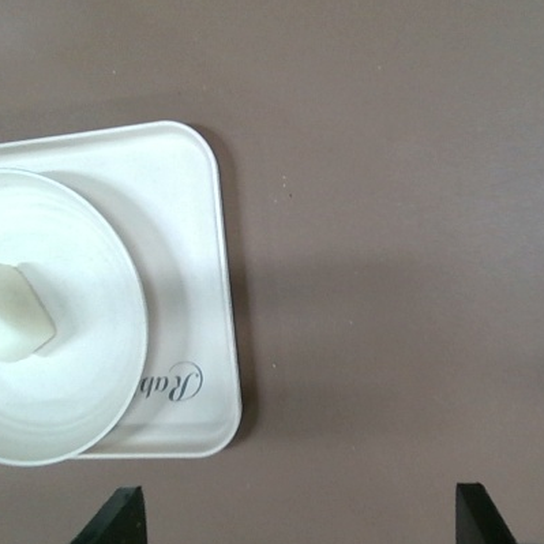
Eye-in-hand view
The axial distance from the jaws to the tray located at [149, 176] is 19.8 cm.
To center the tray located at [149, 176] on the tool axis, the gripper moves 11.0 cm left and 12.0 cm up.
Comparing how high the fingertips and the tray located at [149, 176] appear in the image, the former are lower.
